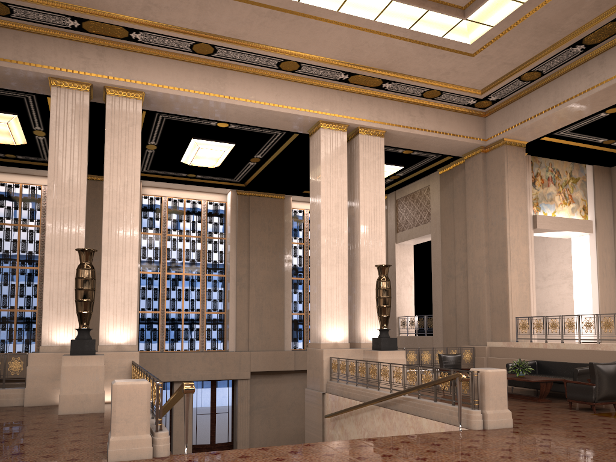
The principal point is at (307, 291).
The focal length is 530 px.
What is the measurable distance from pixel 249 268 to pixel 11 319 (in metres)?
7.66

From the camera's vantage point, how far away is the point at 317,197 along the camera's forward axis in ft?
41.6

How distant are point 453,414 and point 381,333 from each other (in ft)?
12.6

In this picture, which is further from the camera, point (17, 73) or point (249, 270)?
point (249, 270)

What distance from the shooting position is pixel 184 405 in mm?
5837

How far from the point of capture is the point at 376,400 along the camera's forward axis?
9210mm

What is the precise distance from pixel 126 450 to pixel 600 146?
1482 cm

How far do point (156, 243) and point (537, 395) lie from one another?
42.0 feet

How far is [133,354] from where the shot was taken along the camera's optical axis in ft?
34.1

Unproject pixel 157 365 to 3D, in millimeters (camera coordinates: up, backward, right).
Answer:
(-2353, -16943, -4798)

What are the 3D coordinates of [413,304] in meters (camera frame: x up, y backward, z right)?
(-0.43, -18.80, 3.74)

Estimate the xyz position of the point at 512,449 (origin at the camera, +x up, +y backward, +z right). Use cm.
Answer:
(-179, -602, 233)

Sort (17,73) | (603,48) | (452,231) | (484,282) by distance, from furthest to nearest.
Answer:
(452,231), (484,282), (603,48), (17,73)

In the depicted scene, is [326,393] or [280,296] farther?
[280,296]

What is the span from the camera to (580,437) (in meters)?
6.74

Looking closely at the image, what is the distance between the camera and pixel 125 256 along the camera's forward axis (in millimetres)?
10741

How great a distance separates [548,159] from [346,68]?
7102 mm

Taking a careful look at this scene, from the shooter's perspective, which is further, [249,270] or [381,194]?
[249,270]

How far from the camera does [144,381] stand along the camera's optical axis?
5689 mm

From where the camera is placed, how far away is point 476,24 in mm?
10314

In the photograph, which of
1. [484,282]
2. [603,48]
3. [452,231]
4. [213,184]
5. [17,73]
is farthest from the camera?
[213,184]

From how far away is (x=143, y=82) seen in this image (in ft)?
35.9

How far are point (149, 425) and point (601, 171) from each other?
15665 millimetres
